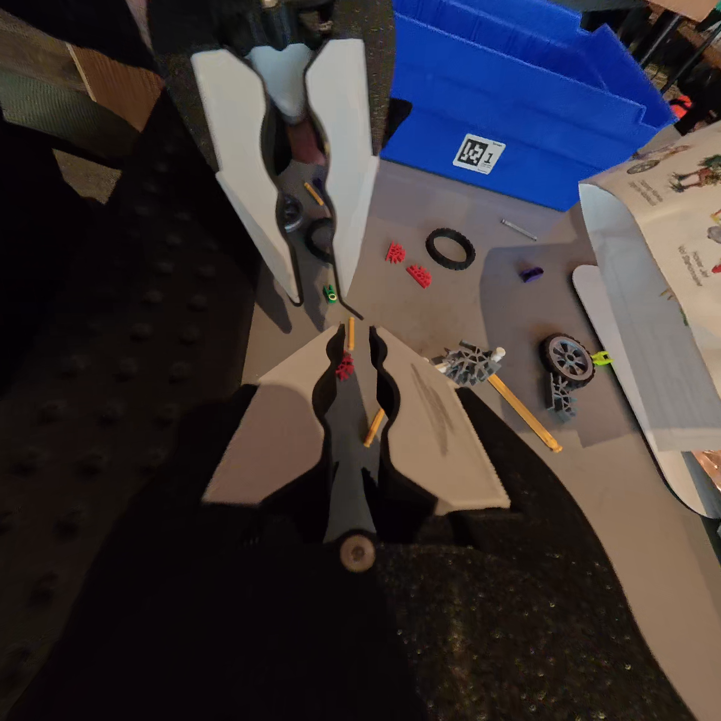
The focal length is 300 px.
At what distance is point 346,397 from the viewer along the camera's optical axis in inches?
7.51

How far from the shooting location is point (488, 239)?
294mm

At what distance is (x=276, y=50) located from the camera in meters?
0.133

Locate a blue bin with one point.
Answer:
(507, 97)

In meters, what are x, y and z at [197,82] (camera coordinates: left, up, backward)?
(0.065, 0.110, -0.120)

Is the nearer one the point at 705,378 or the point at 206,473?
the point at 206,473

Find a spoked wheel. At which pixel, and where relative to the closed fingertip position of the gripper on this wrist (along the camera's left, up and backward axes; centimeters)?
[567, 362], offset (-16.3, -1.7, -8.5)

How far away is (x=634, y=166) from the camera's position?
0.568ft

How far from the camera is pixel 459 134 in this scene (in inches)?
11.09

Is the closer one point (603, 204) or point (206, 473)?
point (206, 473)

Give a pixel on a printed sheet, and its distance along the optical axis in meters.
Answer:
(663,234), 0.138 meters

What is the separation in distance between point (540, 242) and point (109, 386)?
0.371 m

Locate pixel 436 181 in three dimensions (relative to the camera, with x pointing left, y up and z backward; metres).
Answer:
(-0.080, 0.188, -0.318)

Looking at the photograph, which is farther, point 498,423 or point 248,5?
point 248,5

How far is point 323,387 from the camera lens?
99 millimetres

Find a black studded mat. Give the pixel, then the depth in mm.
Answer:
(117, 312), 160 mm

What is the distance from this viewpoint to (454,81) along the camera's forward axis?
9.64 inches

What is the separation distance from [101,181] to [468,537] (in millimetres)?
1395

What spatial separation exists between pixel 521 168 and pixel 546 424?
0.257 metres

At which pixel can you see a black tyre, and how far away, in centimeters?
(450,249), 27.4 centimeters

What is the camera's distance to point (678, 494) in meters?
0.209

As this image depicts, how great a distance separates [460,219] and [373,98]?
0.197 m
